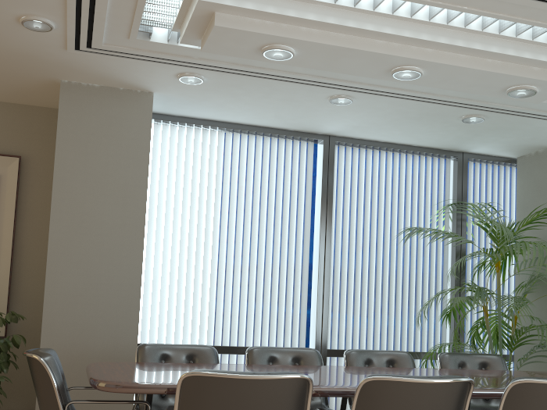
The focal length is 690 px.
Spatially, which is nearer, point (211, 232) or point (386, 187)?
point (211, 232)

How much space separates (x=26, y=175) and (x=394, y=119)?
3.60m

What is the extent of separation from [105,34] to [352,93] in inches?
83.3

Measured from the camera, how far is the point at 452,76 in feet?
16.2

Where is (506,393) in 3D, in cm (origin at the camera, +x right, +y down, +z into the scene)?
(123, 99, 356)

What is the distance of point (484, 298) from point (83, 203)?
3.67 m

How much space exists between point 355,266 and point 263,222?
3.72 feet

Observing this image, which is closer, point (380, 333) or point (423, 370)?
point (423, 370)

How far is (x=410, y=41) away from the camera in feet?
15.0

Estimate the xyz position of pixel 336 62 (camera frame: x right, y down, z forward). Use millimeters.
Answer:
(432, -971, 4790)

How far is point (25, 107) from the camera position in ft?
22.3

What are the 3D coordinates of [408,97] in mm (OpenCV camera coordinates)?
(1157, -921, 5972)

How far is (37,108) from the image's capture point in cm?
684

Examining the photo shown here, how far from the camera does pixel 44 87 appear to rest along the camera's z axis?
20.5 feet

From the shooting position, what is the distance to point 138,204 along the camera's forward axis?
606cm

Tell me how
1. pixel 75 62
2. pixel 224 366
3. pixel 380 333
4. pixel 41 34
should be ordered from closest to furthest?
pixel 224 366 < pixel 41 34 < pixel 75 62 < pixel 380 333

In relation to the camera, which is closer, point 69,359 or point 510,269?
point 69,359

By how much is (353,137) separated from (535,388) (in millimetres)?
4302

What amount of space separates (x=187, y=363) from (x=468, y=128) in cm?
379

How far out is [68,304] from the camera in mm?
5779

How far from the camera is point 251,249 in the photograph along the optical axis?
707 centimetres

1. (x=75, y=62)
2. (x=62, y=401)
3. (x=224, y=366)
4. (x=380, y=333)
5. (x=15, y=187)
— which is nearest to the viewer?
(x=62, y=401)

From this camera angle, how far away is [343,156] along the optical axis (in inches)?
296
